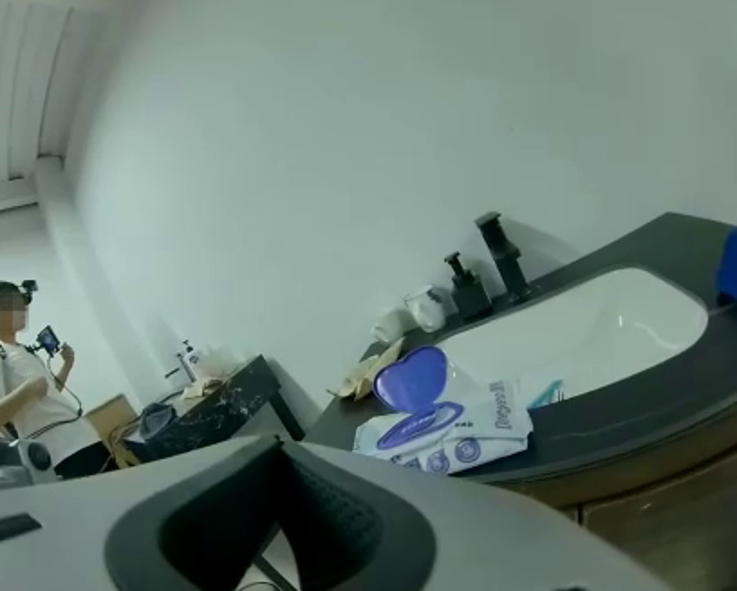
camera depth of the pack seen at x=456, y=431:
265 mm
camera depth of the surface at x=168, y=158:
811 mm
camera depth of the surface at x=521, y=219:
588 mm
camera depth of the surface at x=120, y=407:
1235 mm
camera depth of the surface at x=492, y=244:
560 mm
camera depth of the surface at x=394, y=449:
289 mm
